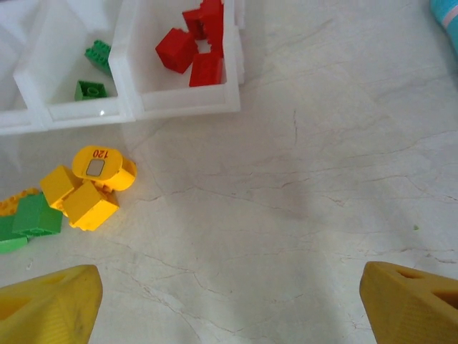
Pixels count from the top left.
**Question:** 8 centimeters of clearance, enough for the yellow brick near (88, 207)? (yes/no)
**Answer:** Yes.

**Question:** I need to know which of the green brick near (36, 220) and the red lego near (177, 49) is farther from the camera.
**Answer:** red lego

**Question:** The green brick near (36, 220) is how far from the yellow brick near (88, 207)? Report lengths in cm.
**Answer:** 6.1

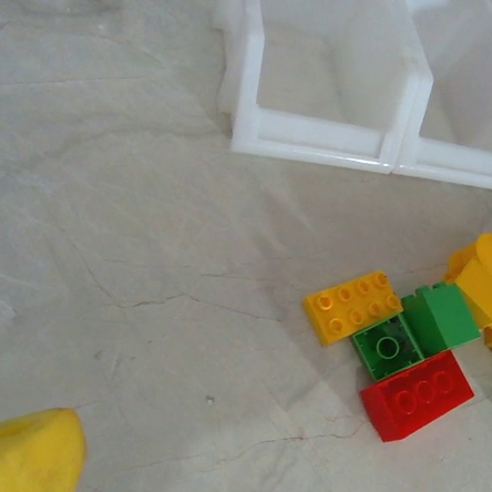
**Question:** 1.9 centimeters of clearance, enough for the yellow two-by-four brick near (349, 307)? (yes/no)
**Answer:** No.

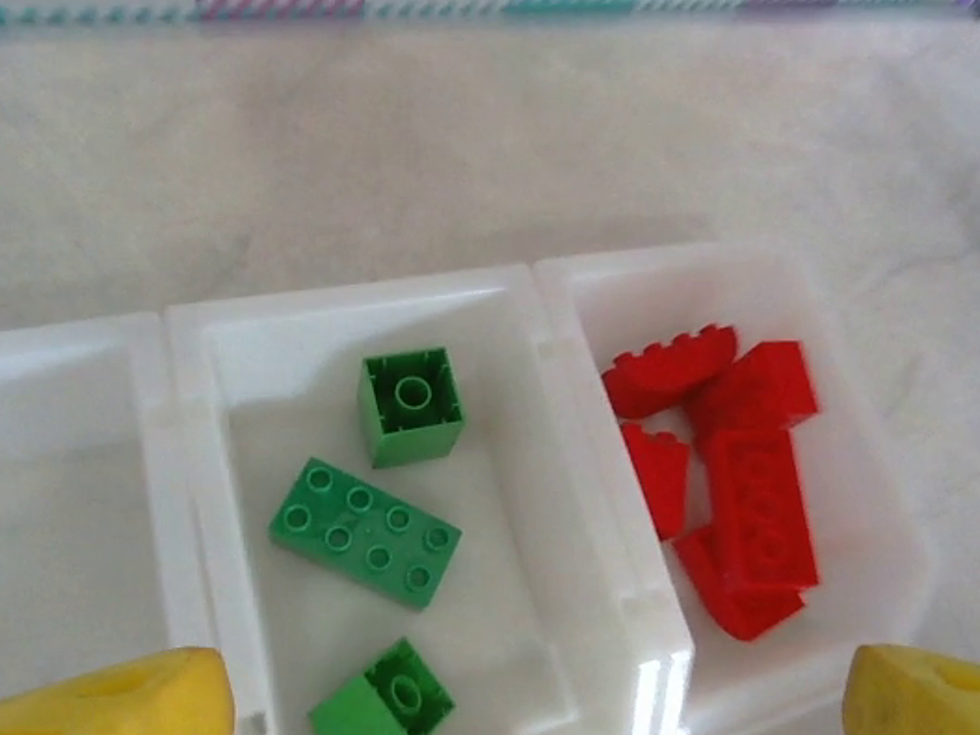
**Question:** 2 centimeters of clearance, enough for the green plastic brick near (337, 520)? (yes/no)
**Answer:** No.

